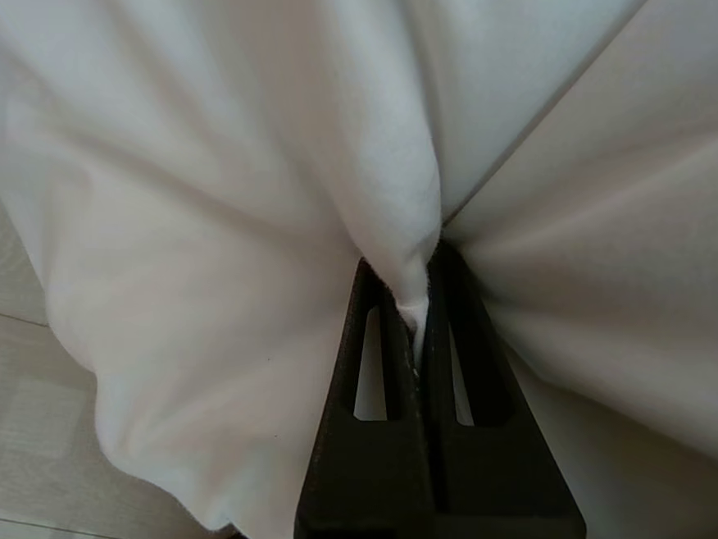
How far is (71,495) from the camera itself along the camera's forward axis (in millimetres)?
561

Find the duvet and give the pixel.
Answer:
[204,227]

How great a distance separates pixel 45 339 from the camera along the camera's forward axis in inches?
21.03

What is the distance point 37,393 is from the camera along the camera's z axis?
0.54m

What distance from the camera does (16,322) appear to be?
0.53 m

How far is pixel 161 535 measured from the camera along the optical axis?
591 millimetres

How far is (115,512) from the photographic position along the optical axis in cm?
57.5

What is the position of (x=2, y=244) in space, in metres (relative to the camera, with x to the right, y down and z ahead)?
(-0.346, -0.025, 0.516)

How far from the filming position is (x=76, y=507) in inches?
22.22

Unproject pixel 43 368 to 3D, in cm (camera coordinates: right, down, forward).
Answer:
(-32.2, 10.1, 53.8)

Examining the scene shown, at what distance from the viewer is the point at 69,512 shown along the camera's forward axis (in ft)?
1.85
